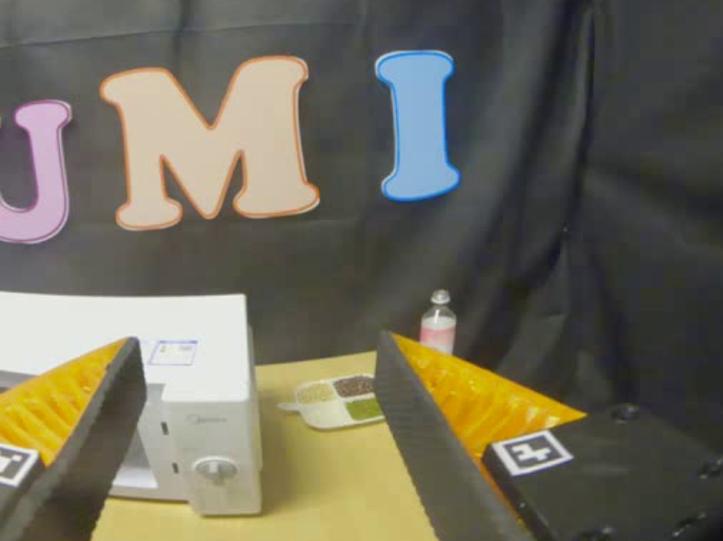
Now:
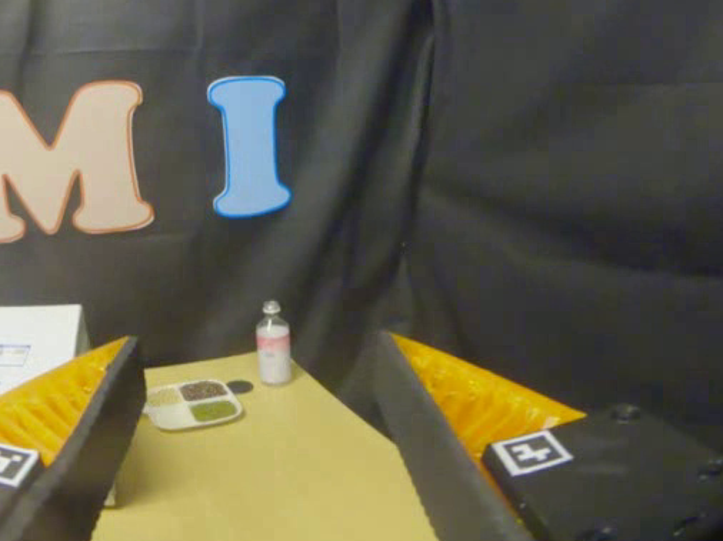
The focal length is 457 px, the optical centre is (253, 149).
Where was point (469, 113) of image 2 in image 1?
[633, 91]
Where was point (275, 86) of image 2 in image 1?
[443, 61]
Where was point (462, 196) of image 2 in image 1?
[627, 179]
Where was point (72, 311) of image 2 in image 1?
[235, 301]
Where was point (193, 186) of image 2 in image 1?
[361, 167]
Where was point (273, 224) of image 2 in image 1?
[441, 208]
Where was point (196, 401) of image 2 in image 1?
[352, 398]
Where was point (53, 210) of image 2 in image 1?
[213, 193]
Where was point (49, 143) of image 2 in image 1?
[210, 122]
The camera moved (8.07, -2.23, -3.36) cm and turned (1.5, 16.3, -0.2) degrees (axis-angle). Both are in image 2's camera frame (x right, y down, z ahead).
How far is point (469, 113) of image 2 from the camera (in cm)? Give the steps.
Same point in image 1: (633, 91)
Lens distortion: too large to triangulate
Estimated depth ≈ 91.8 cm
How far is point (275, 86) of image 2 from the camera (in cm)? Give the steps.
Same point in image 1: (443, 61)
Lens distortion: too large to triangulate
Estimated depth ≈ 95.0 cm
